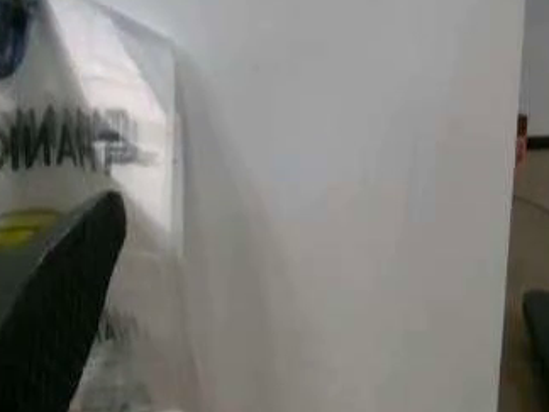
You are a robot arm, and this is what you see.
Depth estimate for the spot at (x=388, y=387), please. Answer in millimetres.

626 mm

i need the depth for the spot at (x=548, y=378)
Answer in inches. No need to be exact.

37 in

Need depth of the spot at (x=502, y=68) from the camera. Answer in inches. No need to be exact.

23 in

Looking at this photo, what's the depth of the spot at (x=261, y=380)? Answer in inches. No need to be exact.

24 in

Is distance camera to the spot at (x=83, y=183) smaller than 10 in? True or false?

false

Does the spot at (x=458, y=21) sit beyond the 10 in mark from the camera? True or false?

true

